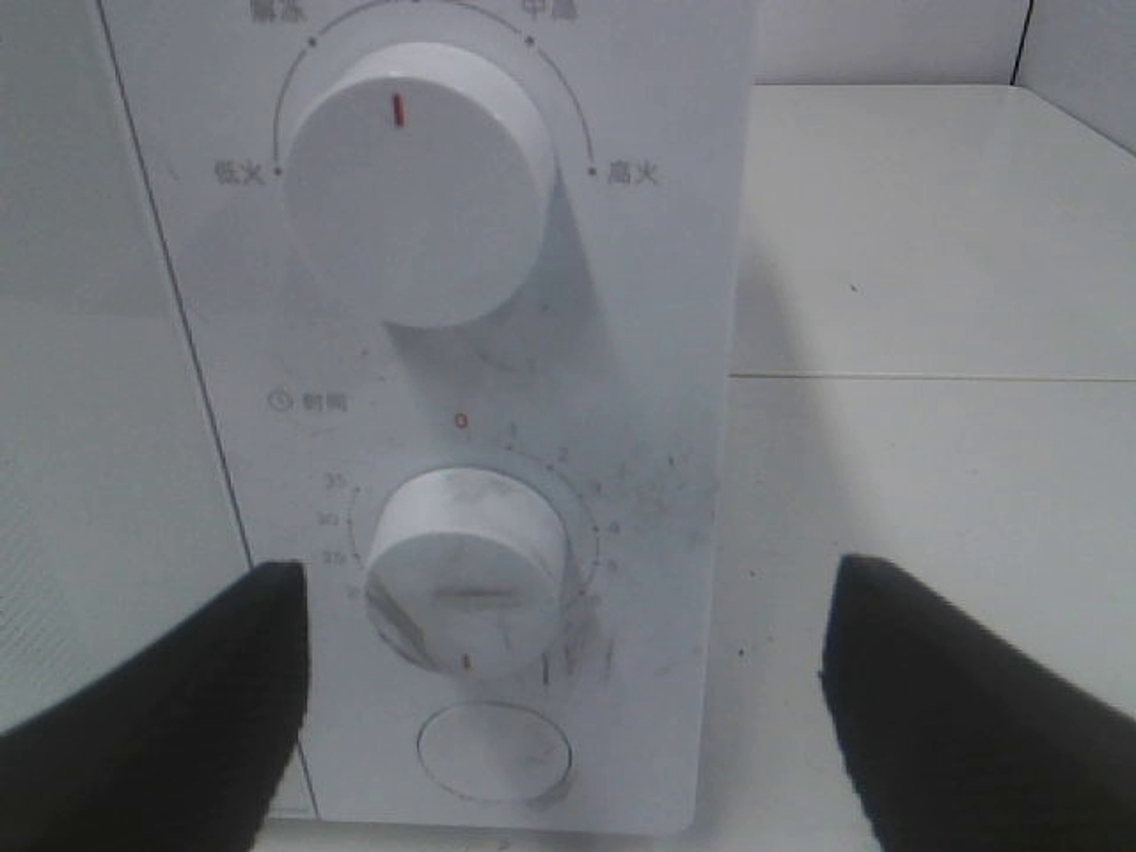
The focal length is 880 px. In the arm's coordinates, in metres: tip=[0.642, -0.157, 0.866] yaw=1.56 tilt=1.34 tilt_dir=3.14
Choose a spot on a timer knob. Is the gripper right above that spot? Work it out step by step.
Timer knob: at (465, 572)
Going straight down, the gripper lands: below the picture
Gap right in the picture ~ -0.018 m
Gap up in the picture ~ 0.029 m
Picture right, in the arm's axes = (cos(yaw), sin(yaw)) = (cos(1.56), sin(1.56)) = (0.011, 1.000)
Picture up, in the arm's axes = (-sin(yaw), cos(yaw)) = (-1.000, 0.011)
Move = gap right * picture right + gap up * picture up = -0.018 * (0.011, 1.000) + 0.029 * (-1.000, 0.011) = (-0.029, -0.018) m
Target = tip + move = (0.642, -0.157) + (-0.029, -0.018) = (0.613, -0.175) m
Length of the move = sqrt((-0.029)**2 + (-0.018)**2) = 0.034 m
Lined up (within 0.02 m)? 0.034 >= 0.02, so no
